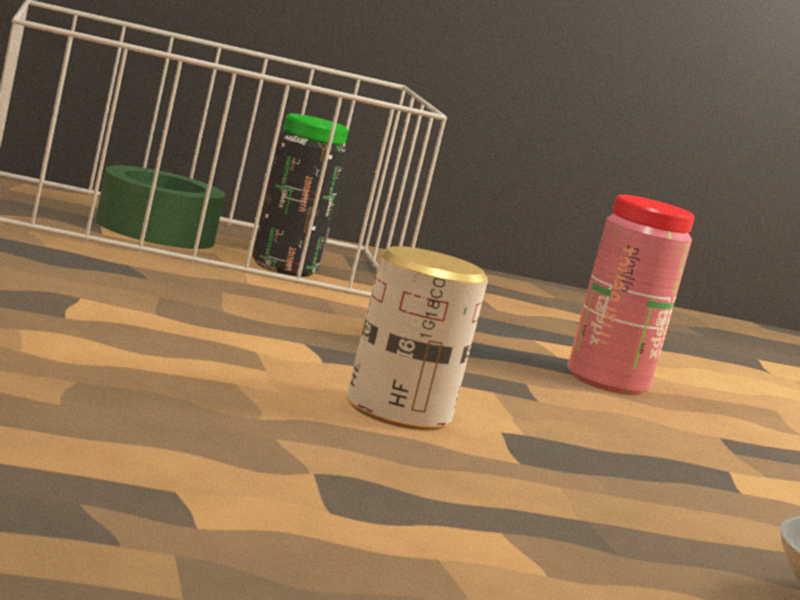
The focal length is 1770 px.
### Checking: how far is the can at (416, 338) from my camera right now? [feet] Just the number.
4

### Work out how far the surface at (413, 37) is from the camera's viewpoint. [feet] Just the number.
6

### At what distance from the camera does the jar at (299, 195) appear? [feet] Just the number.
5

